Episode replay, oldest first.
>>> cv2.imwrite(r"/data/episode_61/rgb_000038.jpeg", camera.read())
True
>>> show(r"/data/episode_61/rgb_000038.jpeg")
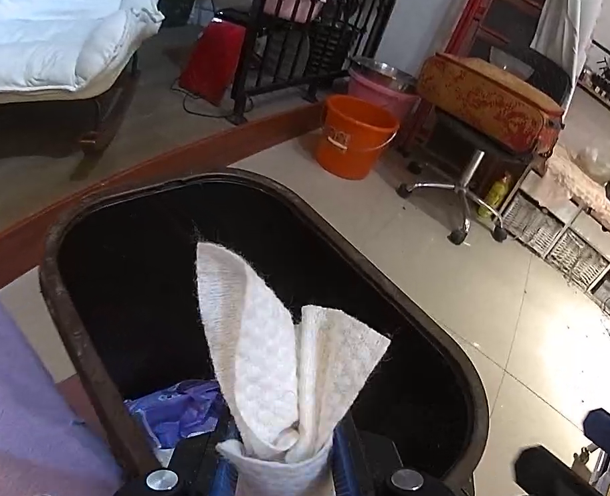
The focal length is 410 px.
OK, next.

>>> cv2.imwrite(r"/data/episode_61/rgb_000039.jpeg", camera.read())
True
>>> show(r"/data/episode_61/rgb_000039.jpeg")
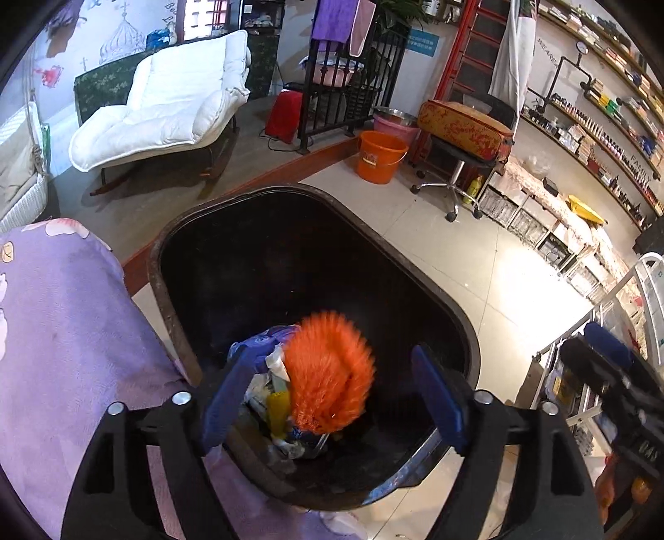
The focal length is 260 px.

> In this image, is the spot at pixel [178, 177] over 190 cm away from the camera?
Nope
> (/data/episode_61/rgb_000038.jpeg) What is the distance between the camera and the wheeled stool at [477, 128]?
129 cm
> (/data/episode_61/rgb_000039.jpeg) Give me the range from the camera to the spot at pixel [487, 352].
87 cm
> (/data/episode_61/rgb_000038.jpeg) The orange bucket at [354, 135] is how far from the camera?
148 cm
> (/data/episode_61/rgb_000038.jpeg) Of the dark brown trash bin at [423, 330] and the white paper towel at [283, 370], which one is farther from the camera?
The dark brown trash bin
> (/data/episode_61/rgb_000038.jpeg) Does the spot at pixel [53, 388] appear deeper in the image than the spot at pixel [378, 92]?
Nope
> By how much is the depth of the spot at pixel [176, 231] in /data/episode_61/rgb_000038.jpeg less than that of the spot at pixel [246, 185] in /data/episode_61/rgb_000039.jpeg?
71 cm
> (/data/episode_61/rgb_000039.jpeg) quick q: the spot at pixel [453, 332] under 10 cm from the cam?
Nope
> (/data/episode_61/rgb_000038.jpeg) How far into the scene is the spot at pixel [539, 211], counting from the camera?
158 cm
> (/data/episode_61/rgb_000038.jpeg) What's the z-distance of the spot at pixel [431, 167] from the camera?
178 cm
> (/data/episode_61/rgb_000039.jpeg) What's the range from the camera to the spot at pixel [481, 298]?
104 cm
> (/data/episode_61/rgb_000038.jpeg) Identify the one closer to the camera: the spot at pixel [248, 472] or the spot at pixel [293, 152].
The spot at pixel [248, 472]
